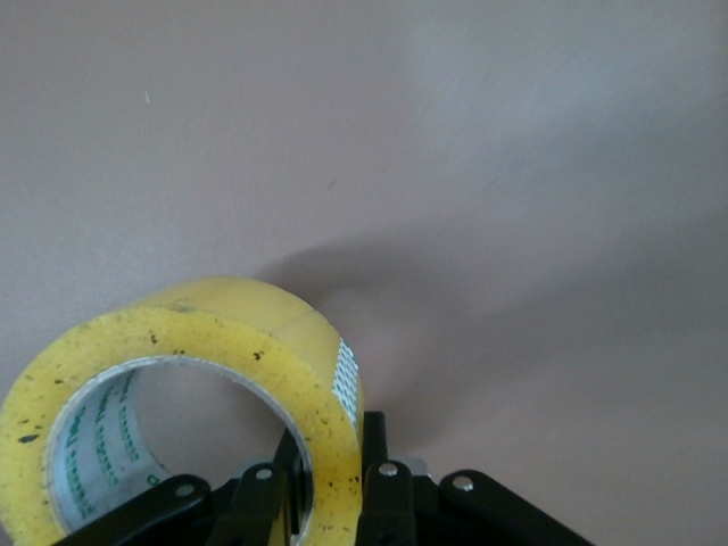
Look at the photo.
Depth estimate for the tape at [182, 388], please. Use inches. No need to be exact.
=> 9 inches
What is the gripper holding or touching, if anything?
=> The gripper is holding a roll of yellow tape by its side.
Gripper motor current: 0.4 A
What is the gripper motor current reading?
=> 0.4 A
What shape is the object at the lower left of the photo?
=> A thick round ring
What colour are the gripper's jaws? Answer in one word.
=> Black
